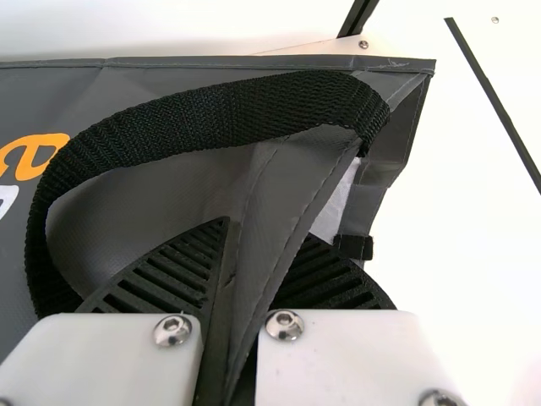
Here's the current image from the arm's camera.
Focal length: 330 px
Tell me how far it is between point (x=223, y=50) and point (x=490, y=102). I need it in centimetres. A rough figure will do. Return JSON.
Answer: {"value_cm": 40}
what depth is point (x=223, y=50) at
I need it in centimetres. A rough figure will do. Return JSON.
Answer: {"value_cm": 41}
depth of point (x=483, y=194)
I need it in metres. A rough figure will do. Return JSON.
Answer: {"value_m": 0.44}
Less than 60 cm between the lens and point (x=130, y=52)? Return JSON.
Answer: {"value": true}
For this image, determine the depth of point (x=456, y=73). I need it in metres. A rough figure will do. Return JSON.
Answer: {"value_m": 0.49}
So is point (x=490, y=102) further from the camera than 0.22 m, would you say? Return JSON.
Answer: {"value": true}
